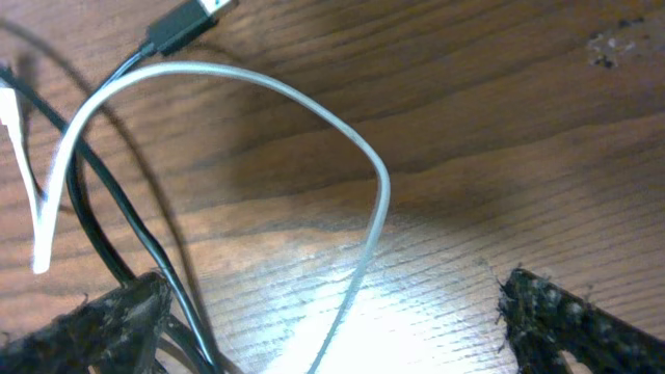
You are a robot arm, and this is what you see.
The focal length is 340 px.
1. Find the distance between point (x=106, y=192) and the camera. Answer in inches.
6 in
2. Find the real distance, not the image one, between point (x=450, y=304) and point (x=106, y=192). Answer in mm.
163 mm
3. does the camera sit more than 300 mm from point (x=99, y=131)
no
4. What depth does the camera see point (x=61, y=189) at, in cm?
16 cm
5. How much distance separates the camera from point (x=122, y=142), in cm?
16 cm
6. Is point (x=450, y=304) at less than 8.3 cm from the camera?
no
